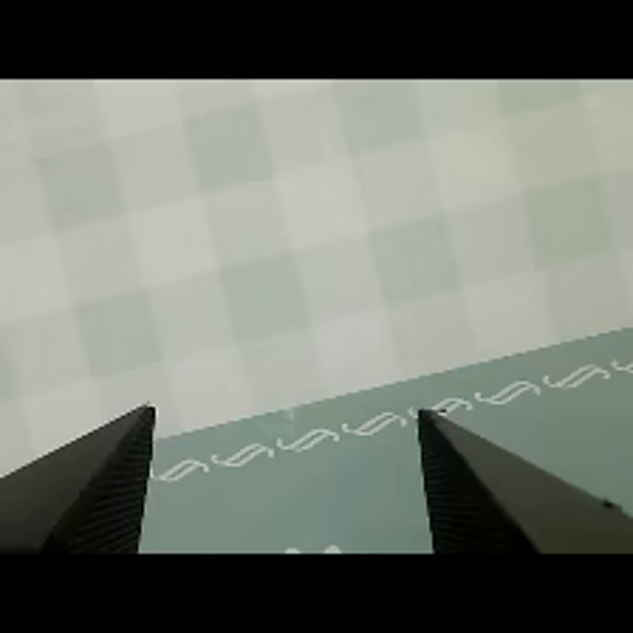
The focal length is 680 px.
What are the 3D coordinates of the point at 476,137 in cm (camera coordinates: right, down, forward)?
(9.0, -9.5, 33.7)

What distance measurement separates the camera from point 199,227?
0.346 metres

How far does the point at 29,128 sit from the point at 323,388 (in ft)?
0.658

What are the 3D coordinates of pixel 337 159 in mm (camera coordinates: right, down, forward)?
(21, -84, 341)

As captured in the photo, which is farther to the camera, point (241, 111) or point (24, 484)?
point (241, 111)

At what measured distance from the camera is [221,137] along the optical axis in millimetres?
342

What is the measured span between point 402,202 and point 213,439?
0.508ft

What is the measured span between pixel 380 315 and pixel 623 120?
0.500ft

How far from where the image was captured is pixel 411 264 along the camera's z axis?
1.124ft

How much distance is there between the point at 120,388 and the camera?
0.352 metres

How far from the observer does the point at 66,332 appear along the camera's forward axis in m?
0.351

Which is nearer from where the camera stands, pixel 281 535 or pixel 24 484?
pixel 24 484

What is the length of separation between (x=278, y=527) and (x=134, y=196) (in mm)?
186

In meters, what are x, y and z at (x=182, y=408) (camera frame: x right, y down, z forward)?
(-0.058, 0.042, 0.351)

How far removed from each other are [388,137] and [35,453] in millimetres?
245

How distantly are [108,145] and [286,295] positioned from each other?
0.118 metres

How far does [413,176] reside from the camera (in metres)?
0.340

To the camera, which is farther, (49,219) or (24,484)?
(49,219)

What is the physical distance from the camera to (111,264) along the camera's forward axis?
0.349 meters

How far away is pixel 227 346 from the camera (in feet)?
1.143

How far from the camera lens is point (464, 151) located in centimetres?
33.8
